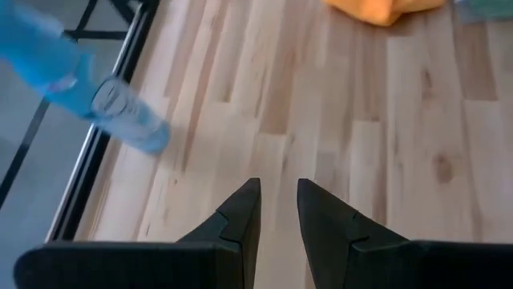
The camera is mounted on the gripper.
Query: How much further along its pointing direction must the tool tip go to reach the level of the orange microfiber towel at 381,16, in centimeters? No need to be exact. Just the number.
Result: 32
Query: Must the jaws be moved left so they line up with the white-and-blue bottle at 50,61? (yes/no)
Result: Yes.
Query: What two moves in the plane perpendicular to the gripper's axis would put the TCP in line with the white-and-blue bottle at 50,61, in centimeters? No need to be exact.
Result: left 18, up 5
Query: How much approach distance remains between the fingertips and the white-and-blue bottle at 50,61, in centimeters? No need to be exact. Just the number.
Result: 13
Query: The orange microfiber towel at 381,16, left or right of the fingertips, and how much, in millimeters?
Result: right 170
